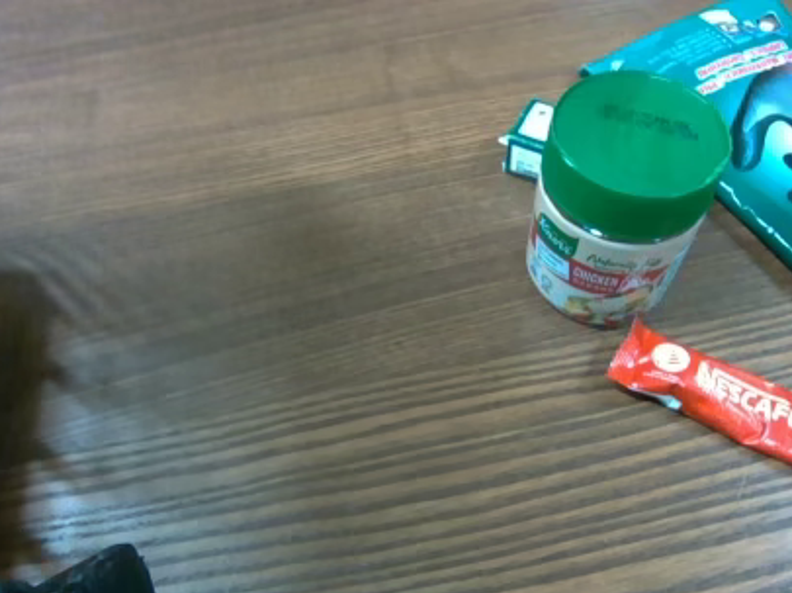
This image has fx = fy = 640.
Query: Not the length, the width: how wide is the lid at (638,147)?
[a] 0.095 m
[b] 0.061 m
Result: b
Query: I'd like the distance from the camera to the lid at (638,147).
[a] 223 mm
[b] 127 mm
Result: a
